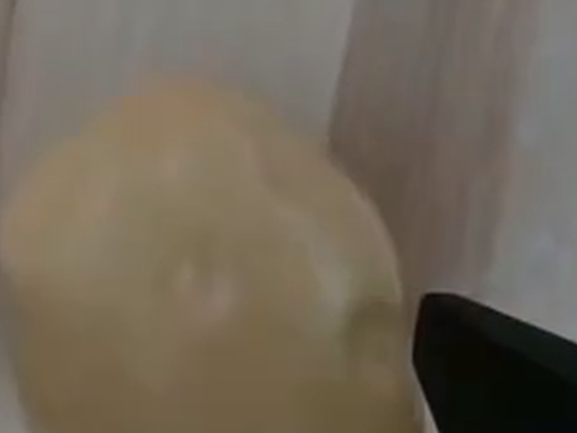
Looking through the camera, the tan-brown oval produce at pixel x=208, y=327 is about 0.089m away.
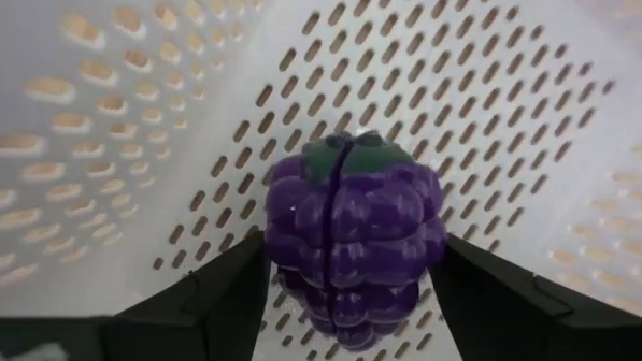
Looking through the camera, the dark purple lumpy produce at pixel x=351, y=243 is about 0.079m away.
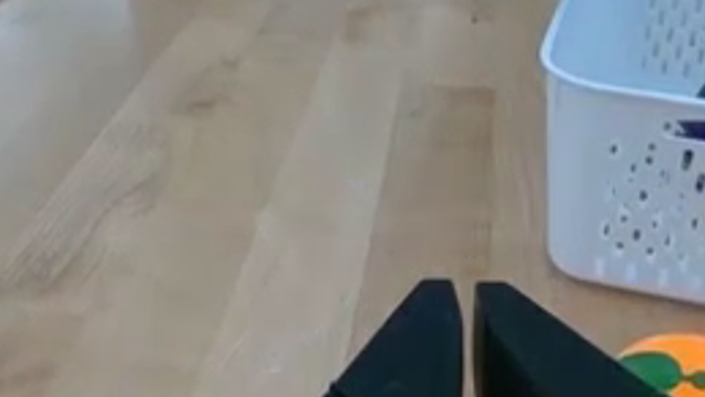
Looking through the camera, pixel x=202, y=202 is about 0.380m away.
